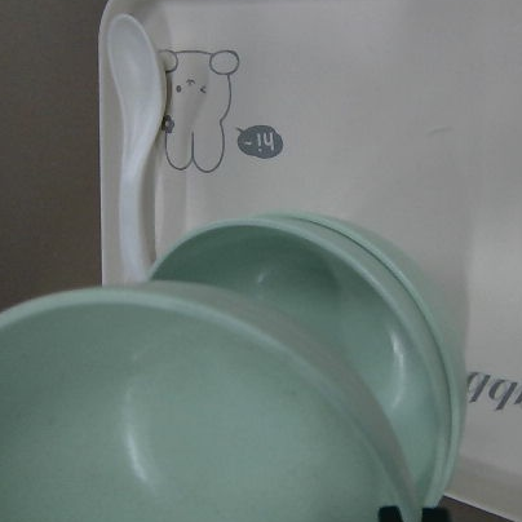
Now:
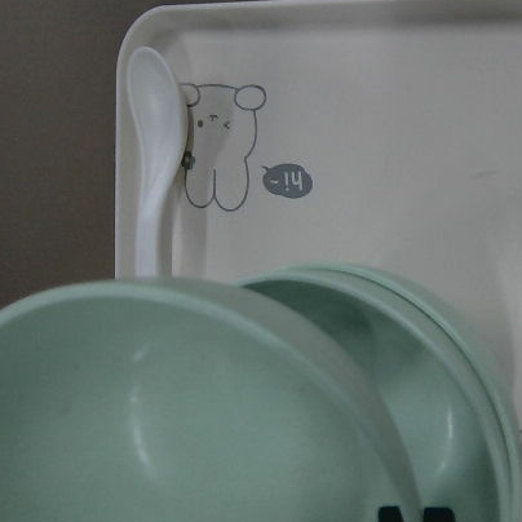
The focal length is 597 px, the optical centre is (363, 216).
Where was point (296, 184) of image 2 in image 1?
[268, 144]
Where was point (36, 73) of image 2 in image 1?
[25, 42]
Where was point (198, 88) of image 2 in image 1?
[176, 54]
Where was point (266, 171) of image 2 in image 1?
[240, 133]
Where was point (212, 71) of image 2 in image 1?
[189, 37]
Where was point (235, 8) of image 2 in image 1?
out of view
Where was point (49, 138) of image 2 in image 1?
[38, 106]
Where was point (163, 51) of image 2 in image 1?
[142, 18]
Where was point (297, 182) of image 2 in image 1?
[269, 143]
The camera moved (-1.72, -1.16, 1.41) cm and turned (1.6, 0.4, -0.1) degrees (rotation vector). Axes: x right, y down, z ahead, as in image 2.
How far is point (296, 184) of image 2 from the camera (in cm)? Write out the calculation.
Match in image 1: (268, 144)
Lens distortion: small
Without the rotation = (268, 144) rotated by (-1.6, -0.4, 0.1) degrees = (264, 161)
Shift in x = 264 − 296 = -32 px
Pixels from centre = 264 − 363 = -99 px
Depth = (focal length × move right − pixels from centre × move ahead) ÷ shift = (597 × (-1.72) − (-99) × 1.41) ÷ (-32) = (-1026.84 − (-139.59)) ÷ (-32) = -887.25 ÷ (-32) = 27.7 cm
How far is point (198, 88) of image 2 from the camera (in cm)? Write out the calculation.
Match in image 1: (176, 54)
Lens distortion: small
Without the rotation = (176, 54) rotated by (-1.6, -0.4, 0.1) degrees = (173, 71)
Shift in x = 173 − 198 = -25 px
Pixels from centre = 173 − 363 = -190 px
Depth = (focal length × move right − pixels from centre × move ahead) ÷ shift = (597 × (-1.72) − (-190) × 1.41) ÷ (-25) = (-1026.84 − (-267.9)) ÷ (-25) = -758.94 ÷ (-25) = 30.4 cm
